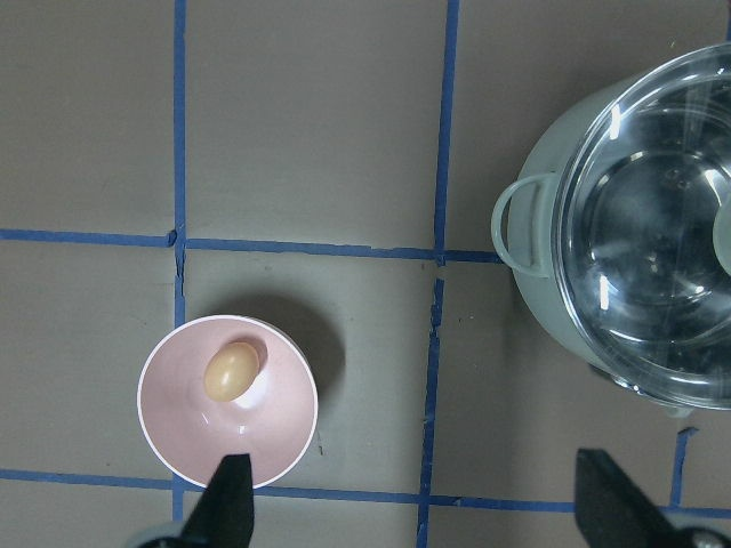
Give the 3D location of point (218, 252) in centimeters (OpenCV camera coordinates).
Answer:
(-13.9, -2.1, 49.1)

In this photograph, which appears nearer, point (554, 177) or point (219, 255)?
point (554, 177)

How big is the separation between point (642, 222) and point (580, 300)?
5.19 inches

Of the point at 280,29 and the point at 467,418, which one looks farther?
the point at 467,418

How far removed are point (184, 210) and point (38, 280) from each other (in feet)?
0.510

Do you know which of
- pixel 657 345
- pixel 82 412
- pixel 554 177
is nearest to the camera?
pixel 554 177

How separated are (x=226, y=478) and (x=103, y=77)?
46.0 centimetres

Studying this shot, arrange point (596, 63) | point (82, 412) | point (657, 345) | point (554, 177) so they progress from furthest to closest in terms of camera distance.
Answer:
point (82, 412) → point (596, 63) → point (657, 345) → point (554, 177)

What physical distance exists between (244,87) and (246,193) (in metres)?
0.094

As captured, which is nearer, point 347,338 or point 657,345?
point 657,345

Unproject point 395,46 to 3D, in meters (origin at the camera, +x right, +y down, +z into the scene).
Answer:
(0.024, -0.202, 0.466)

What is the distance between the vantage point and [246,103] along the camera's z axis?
474 mm

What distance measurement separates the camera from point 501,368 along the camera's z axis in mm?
497

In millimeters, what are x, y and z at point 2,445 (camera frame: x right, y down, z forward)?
(-359, 167, 517)

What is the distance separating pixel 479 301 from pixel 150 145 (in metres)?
0.332

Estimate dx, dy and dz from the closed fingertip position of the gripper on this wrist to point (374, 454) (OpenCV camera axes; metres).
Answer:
(-0.007, 0.115, 0.350)

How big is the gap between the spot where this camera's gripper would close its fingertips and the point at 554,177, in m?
0.258

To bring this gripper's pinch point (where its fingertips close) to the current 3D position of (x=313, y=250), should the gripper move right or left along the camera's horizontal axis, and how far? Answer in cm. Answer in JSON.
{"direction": "left", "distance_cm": 6.3}

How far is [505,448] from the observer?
50.6cm

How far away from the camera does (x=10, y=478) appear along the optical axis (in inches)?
20.50

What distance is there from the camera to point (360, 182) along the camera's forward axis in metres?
0.480

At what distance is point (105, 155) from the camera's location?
482 millimetres

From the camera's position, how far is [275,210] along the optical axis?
19.09 inches

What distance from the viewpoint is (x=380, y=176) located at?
479 millimetres

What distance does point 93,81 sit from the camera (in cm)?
47.4

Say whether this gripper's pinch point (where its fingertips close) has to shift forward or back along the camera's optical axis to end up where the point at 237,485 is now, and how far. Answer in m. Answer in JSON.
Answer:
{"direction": "back", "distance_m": 0.029}

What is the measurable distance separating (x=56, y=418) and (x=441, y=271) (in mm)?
397
